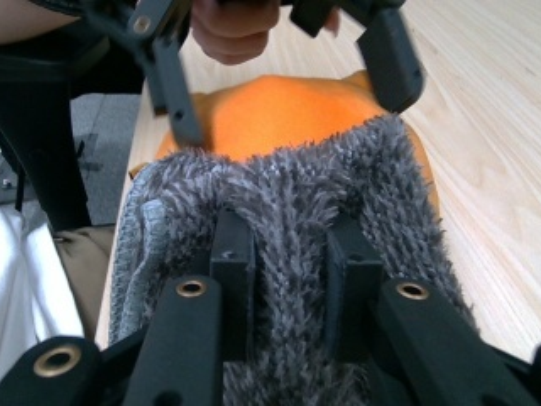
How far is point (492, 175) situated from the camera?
251 millimetres

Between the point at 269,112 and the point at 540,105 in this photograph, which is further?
the point at 540,105

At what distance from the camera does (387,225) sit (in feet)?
0.308

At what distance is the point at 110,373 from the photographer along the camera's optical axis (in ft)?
0.203

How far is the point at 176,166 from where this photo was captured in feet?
0.311

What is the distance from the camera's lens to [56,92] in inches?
14.54

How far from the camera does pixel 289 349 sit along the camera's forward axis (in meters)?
0.079

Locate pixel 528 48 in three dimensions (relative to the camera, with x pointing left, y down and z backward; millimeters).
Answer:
(-240, -145, -361)

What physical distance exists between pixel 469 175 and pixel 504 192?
23mm

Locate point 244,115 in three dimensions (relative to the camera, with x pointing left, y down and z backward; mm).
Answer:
(10, -33, -139)

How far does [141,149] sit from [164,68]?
175 millimetres

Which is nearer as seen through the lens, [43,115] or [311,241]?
[311,241]

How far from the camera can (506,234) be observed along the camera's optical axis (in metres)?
0.218

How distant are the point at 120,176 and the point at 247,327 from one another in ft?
4.324

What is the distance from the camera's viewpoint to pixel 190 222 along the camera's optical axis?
0.085 meters

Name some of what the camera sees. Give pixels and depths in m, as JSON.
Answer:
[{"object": "grey fuzzy fabric", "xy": [291, 185], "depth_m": 0.086}]

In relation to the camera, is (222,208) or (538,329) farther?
(538,329)
